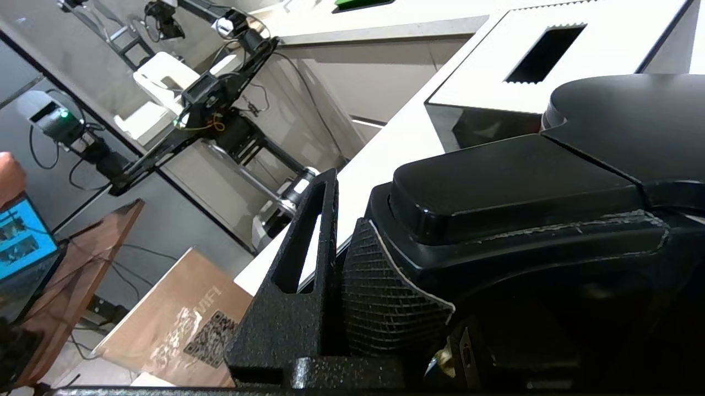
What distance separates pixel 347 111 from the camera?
149.6 cm

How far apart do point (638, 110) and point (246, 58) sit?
1.45 metres

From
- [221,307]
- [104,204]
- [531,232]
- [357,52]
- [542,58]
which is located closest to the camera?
[531,232]

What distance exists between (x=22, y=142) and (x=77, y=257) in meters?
0.52

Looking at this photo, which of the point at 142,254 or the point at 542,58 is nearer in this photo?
the point at 542,58

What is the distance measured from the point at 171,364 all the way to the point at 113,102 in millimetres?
1808

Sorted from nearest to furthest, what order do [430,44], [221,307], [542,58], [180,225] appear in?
[542,58], [221,307], [430,44], [180,225]

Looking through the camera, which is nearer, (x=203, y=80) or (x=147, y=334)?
(x=147, y=334)

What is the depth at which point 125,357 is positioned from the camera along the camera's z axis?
0.937 ft

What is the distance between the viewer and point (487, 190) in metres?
0.07

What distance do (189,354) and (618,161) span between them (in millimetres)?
355

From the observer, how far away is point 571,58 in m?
0.25

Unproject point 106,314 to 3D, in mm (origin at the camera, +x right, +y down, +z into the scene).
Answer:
(-795, 363, 1140)

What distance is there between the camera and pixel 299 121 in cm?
175.3

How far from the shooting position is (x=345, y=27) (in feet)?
3.46

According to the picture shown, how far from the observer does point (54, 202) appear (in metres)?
1.28

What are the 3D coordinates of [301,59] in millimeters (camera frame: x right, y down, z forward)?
(-204, -561, 1411)

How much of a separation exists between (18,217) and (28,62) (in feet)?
1.68

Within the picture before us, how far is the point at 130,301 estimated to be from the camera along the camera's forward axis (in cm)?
136.6

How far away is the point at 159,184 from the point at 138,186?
3.23 inches

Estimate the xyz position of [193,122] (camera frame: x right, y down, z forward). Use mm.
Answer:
(-527, -261, 1177)

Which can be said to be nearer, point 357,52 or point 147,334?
point 147,334

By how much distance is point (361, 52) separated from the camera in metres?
1.11
